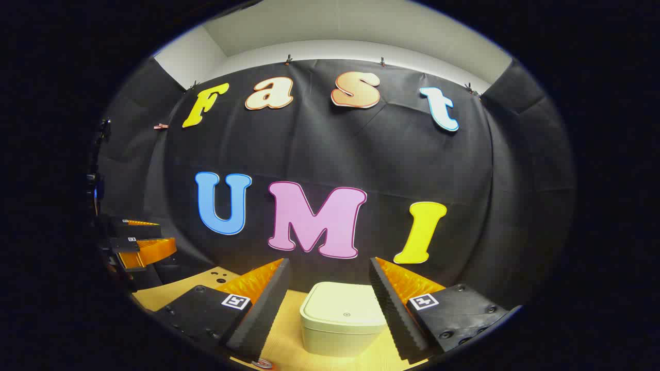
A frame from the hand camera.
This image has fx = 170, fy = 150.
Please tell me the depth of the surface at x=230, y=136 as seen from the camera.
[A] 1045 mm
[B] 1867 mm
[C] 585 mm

[C]

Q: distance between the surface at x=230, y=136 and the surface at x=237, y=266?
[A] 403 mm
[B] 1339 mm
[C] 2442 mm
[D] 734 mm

[D]

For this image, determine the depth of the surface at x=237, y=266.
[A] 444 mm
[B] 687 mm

[B]

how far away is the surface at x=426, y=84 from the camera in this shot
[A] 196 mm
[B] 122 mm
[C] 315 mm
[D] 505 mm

[D]

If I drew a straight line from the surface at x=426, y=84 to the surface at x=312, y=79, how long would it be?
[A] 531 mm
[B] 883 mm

[A]

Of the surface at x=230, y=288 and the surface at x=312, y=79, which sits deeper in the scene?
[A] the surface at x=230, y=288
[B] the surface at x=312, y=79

[B]

